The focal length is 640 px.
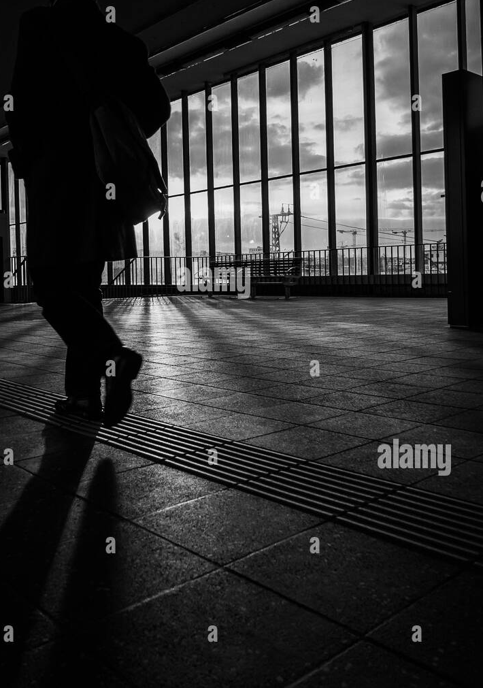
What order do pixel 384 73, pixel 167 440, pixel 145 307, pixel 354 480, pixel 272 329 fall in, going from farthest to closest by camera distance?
pixel 384 73
pixel 145 307
pixel 272 329
pixel 167 440
pixel 354 480

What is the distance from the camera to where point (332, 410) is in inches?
135

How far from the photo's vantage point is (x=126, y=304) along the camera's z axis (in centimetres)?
1467

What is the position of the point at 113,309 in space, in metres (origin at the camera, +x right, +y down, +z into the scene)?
(-2.52, -0.67, 12.50)

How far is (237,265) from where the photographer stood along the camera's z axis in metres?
18.5

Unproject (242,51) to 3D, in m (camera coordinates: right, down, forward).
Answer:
(0.03, -8.37, 17.91)

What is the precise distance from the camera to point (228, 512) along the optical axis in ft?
6.70

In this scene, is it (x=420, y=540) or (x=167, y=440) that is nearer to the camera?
(x=420, y=540)

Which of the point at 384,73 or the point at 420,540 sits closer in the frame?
the point at 420,540

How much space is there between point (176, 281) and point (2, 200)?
12639mm

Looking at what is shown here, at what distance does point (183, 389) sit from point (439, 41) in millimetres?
14315

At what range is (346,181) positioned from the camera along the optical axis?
16.8 m

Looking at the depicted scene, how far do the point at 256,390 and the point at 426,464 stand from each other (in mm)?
1652

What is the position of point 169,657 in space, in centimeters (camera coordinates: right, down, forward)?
(-14, 61, 128)

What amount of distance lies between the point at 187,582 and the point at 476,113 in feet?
23.6

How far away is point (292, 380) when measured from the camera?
4.38 m

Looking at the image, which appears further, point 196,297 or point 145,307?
point 196,297

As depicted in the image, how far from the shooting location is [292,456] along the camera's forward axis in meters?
2.62

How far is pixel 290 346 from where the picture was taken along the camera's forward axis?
20.6 ft

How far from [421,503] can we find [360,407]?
1.39 meters

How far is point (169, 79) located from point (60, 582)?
20587 mm

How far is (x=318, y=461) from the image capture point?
8.38 feet

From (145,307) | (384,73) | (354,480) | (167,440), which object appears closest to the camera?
(354,480)
